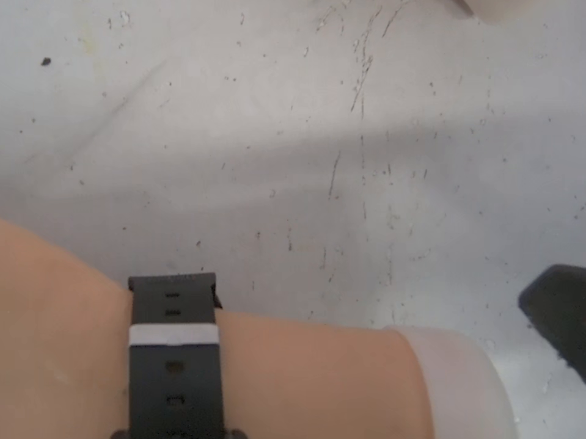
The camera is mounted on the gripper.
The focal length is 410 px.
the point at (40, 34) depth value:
14 cm.
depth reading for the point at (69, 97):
14 cm.
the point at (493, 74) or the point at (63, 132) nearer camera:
The point at (63, 132).
